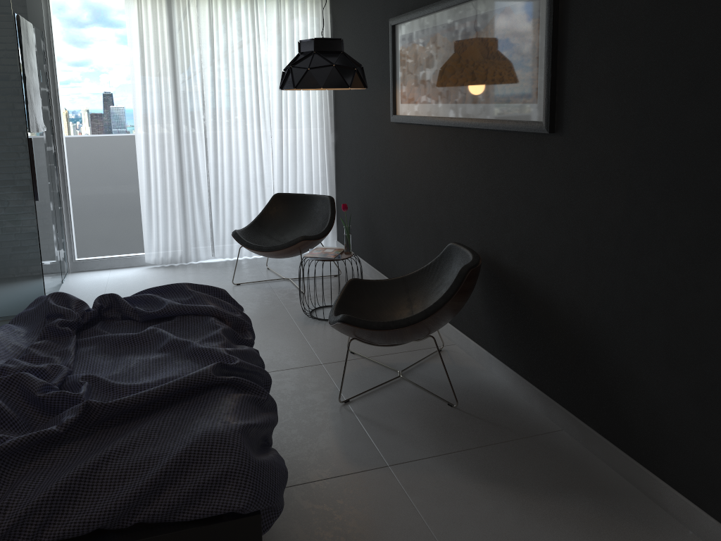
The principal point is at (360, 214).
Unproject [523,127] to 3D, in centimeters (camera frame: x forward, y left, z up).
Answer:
(292, -76, 41)

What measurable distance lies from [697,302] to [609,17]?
43.5 inches

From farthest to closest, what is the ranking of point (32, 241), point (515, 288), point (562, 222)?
point (32, 241) → point (515, 288) → point (562, 222)

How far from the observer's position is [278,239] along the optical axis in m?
5.37

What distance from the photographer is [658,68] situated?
217 centimetres

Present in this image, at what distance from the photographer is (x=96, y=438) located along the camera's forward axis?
190cm

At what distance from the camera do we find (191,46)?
556 cm

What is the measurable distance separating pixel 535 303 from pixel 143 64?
404 centimetres

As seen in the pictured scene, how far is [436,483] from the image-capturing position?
245 centimetres

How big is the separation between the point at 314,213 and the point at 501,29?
2.75 meters

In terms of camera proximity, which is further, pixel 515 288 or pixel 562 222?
pixel 515 288

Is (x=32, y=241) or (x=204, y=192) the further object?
(x=204, y=192)

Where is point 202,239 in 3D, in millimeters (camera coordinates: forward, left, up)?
(5868, 1491, -235)

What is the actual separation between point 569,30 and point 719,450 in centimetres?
167

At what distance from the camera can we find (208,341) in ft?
8.18

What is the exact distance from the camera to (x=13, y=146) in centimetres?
425

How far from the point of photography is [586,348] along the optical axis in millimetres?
2647

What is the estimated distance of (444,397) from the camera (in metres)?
3.16

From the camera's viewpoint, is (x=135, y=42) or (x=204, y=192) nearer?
(x=135, y=42)

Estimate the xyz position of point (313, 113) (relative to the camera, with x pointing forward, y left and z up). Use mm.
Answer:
(6032, 454, 988)

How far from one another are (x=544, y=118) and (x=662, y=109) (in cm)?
64

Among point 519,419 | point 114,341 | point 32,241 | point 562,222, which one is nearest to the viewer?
point 114,341

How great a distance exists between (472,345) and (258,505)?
2.08 m
